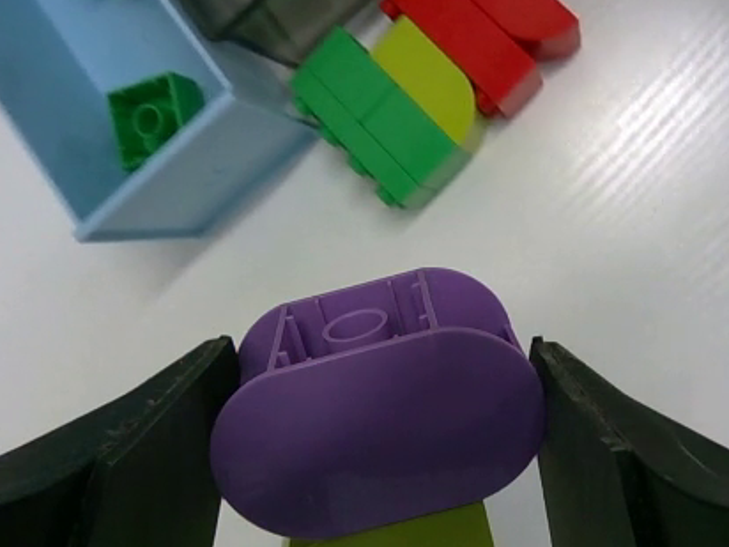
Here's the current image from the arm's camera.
depth of the purple rounded lego at <386, 404> - 11.9 centimetres
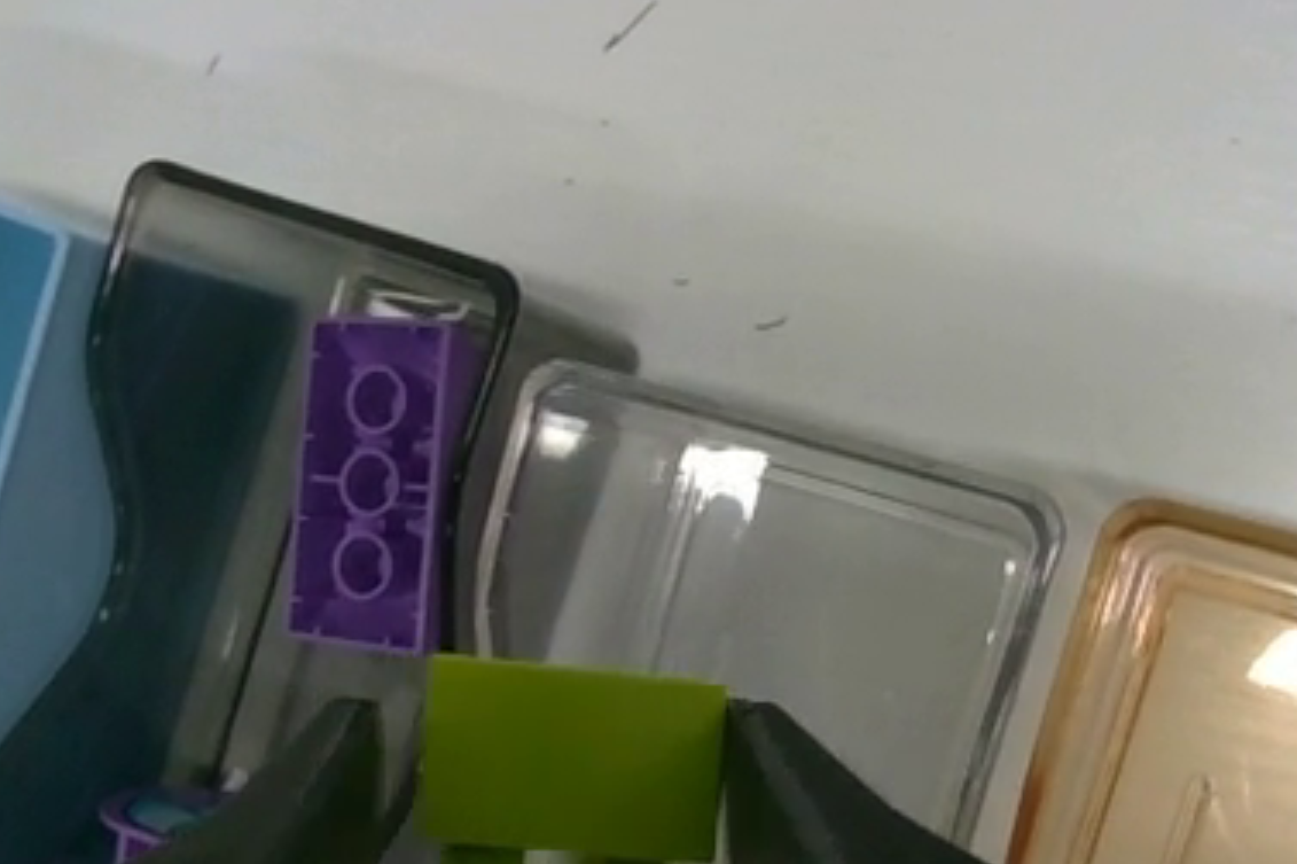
depth of the purple lego at <387, 380> - 26.1 centimetres
